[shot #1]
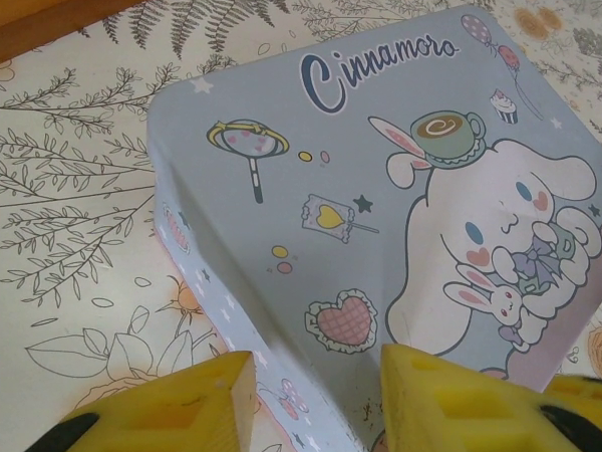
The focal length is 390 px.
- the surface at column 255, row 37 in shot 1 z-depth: 23.1 centimeters
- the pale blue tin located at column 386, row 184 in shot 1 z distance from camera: 12.1 centimeters
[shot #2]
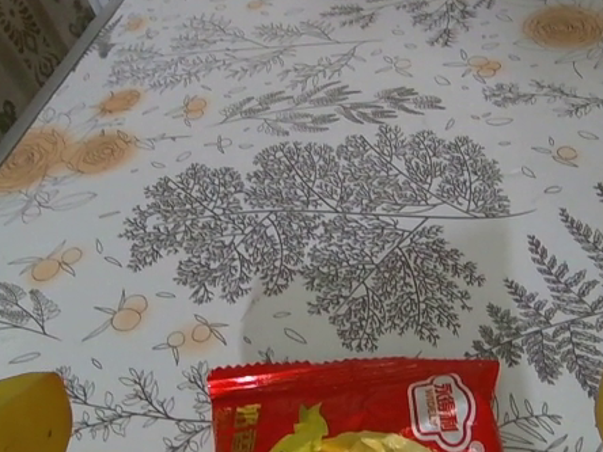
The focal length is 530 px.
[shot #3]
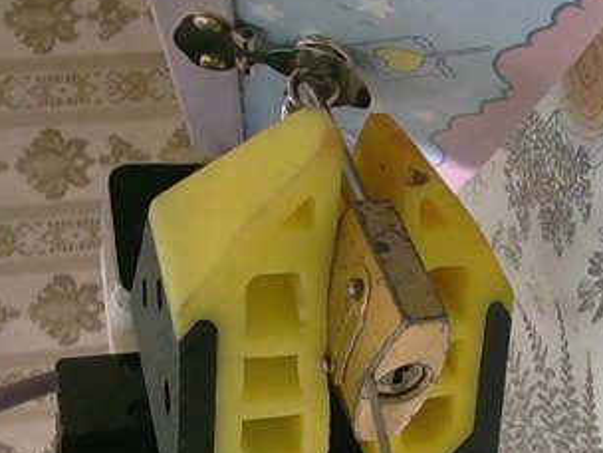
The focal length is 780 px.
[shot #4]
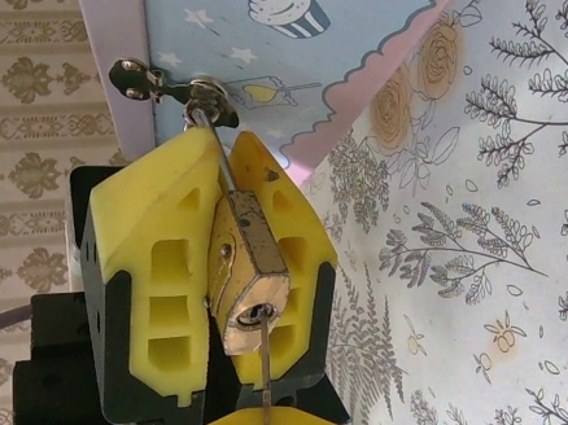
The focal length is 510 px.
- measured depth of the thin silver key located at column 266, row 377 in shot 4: 11.0 centimeters
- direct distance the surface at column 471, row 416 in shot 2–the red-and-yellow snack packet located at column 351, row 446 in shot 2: 3.2 centimeters
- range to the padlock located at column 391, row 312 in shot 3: 10.8 centimeters
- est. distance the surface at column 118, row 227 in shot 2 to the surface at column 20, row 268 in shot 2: 4.2 centimeters
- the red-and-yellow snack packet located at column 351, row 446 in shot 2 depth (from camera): 13.8 centimeters
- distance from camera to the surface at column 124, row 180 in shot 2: 24.5 centimeters
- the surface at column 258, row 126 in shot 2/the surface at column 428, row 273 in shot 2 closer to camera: The surface at column 428, row 273 in shot 2
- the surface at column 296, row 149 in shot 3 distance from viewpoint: 12.4 centimeters
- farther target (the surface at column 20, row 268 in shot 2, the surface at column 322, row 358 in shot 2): The surface at column 20, row 268 in shot 2
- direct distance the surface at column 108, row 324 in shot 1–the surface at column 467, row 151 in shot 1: 14.6 centimeters
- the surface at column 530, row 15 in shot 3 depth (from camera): 11.2 centimeters
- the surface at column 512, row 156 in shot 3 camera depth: 28.9 centimeters
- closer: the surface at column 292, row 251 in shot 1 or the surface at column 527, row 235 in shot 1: The surface at column 292, row 251 in shot 1
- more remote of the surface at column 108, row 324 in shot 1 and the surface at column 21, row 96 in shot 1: The surface at column 21, row 96 in shot 1
